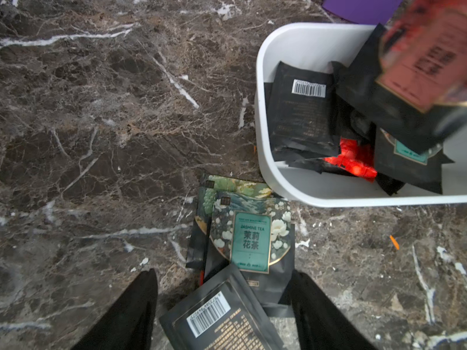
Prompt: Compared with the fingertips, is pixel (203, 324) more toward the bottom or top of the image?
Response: bottom

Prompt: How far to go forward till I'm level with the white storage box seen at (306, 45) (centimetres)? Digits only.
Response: 18.3

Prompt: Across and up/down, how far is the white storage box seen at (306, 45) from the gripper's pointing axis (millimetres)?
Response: 84 to the right / 105 up

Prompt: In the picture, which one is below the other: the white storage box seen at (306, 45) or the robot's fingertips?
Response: the robot's fingertips

